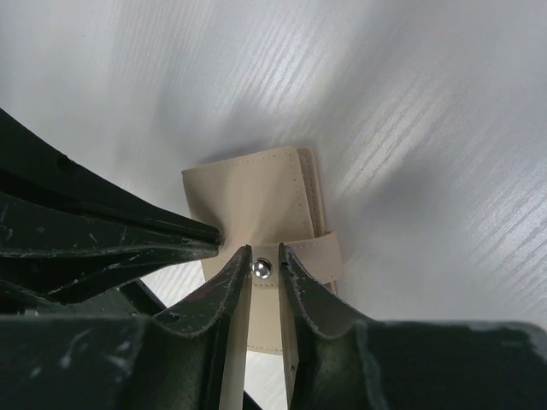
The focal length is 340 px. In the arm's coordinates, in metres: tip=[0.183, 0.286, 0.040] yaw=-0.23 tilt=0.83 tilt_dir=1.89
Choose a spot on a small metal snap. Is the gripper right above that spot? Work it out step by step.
Small metal snap: pixel (261, 268)
Where the gripper would land: (280, 244)
Gap right in the picture ≈ -0.007 m
Gap up in the picture ≈ -0.012 m
Picture right, in the arm's axes = (cos(yaw), sin(yaw)) = (cos(-0.23), sin(-0.23)) = (0.974, -0.228)
Picture up, in the arm's axes = (-sin(yaw), cos(yaw)) = (0.228, 0.974)
Move = gap right * picture right + gap up * picture up = -0.007 * (0.974, -0.228) + (-0.012) * (0.228, 0.974) = (-0.010, -0.010) m
Goal = tip + move = (0.183, 0.286) + (-0.010, -0.010) = (0.173, 0.276) m
Length of the move = sqrt((-0.010)^2 + (-0.010)^2) = 0.014 m
Lined up (within 0.02 m)? 0.014 < 0.02, so yes
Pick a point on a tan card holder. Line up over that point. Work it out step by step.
Tan card holder: pixel (261, 196)
Where the gripper would land: (280, 244)
Gap right in the picture ≈ -0.010 m
Gap up in the picture ≈ 0.022 m
Picture right, in the arm's axes = (cos(yaw), sin(yaw)) = (cos(-0.23), sin(-0.23)) = (0.974, -0.228)
Picture up, in the arm's axes = (-sin(yaw), cos(yaw)) = (0.228, 0.974)
Move = gap right * picture right + gap up * picture up = -0.010 * (0.974, -0.228) + 0.022 * (0.228, 0.974) = (-0.005, 0.024) m
Goal = tip + move = (0.183, 0.286) + (-0.005, 0.024) = (0.178, 0.310) m
Length of the move = sqrt((-0.005)^2 + 0.024^2) = 0.025 m
Lined up already (within 0.02 m)? 0.025 >= 0.02, so no
